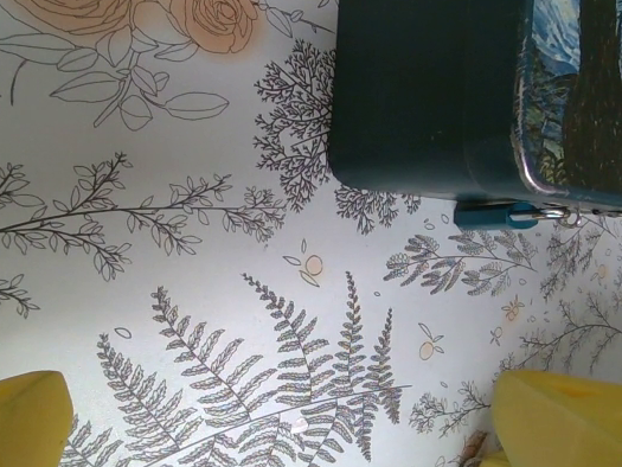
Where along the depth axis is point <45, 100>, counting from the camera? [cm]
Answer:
11.4 cm.
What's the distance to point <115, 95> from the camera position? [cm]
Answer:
12.4 cm.
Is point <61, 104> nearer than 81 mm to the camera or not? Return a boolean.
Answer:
False
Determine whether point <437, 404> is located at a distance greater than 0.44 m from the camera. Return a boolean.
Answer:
False
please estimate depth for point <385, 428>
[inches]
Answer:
7.6 in.
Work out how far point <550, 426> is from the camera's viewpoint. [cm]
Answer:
8.5 cm.
